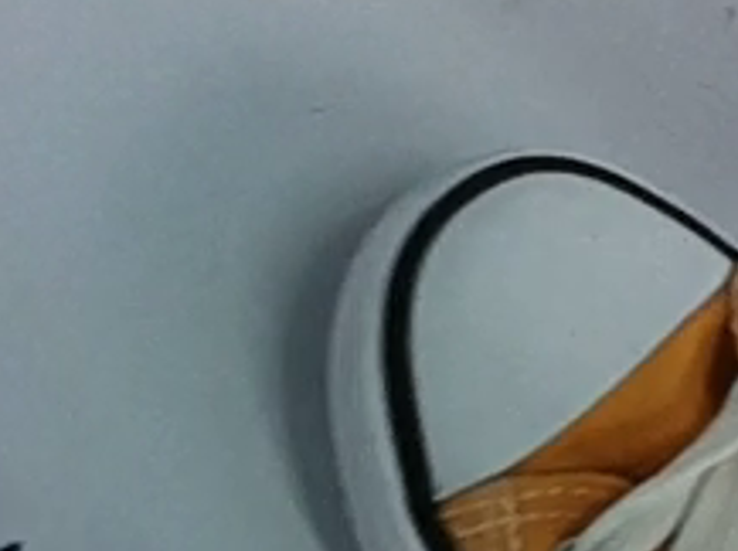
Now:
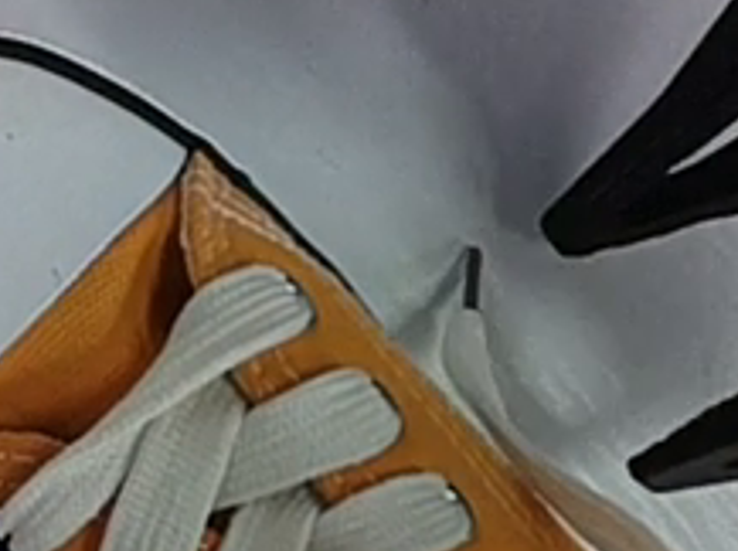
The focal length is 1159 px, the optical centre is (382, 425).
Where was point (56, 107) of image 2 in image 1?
[628, 218]
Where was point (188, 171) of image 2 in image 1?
[736, 276]
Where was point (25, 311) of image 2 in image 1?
[607, 376]
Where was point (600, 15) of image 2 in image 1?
out of view
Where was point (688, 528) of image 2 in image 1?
out of view
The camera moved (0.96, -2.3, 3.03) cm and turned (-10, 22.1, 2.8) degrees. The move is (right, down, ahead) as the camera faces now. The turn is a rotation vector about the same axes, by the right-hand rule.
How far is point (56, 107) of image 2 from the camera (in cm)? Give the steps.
Match in image 1: (628, 218)
Lens distortion: too large to triangulate
Estimated depth ≈ 14.1 cm
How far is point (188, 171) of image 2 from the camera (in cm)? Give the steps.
Match in image 1: (736, 276)
Lens distortion: too large to triangulate
Estimated depth ≈ 14.9 cm
